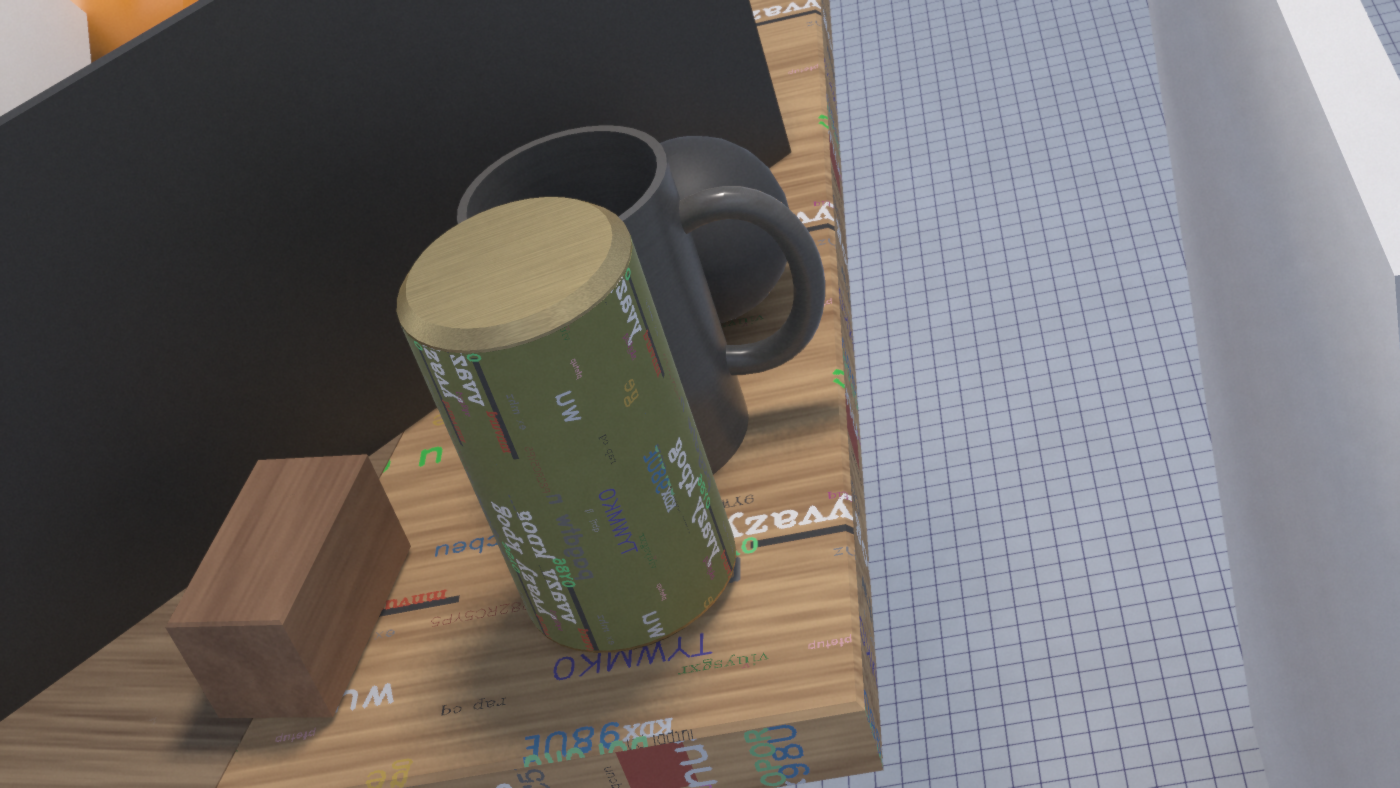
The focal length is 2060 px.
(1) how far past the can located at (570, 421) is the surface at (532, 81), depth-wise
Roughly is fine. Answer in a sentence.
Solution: I'd say 15cm.
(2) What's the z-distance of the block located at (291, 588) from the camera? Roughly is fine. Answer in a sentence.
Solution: I'd say 60cm.
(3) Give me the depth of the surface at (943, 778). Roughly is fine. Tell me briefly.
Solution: Depth: 136cm.
